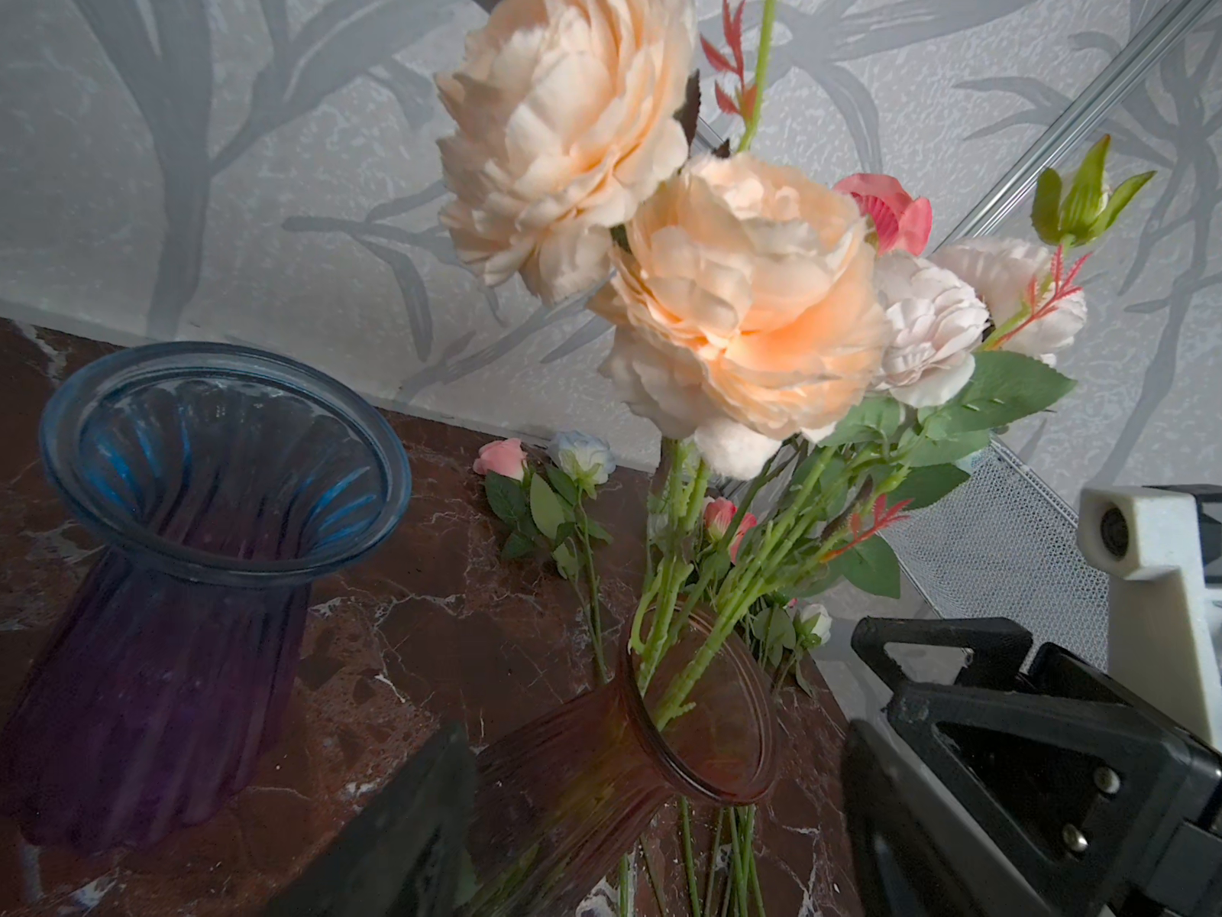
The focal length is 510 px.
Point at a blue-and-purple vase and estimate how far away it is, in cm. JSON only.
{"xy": [201, 555], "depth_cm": 15.3}
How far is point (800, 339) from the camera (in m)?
0.117
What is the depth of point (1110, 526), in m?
0.199
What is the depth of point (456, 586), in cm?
46.2
